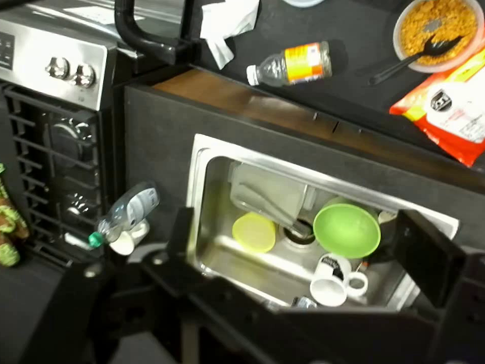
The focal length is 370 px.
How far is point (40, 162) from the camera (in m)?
0.946
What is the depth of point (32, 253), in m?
1.142
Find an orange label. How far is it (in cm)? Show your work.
Location: (304, 69)
Endpoints: (301, 45), (306, 80)
Apparent size = √((306 − 301)² + (80 − 45)²) = 35 px
Physical size ≈ 6.1 cm
Distance from the camera = focal length × physical size / apparent size = 370 × 6.1 / 35 = 64.5 cm
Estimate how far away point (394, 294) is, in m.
0.842
